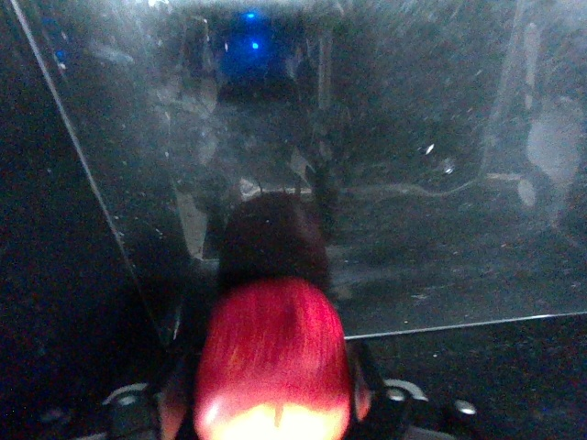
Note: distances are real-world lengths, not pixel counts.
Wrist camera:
The Euclidean distance from the spot at 217,292 to the spot at 176,45 measures 118mm.
In camera coordinates, the spot at 378,357 has a depth of 212mm.
In camera coordinates, the spot at 125,358 has a depth of 169mm.
The camera depth at the spot at 359,203 is 164mm.
The distance between the camera and the spot at 140,135 comes out to 139mm.
As for the spot at 217,292 and the spot at 142,226, the farther away is the spot at 217,292.
In the real scene, the spot at 378,357 and the spot at 140,135 are separated by 175mm, point to point.
The straight-line distance between the spot at 142,226 and the spot at 125,358 is 65mm.
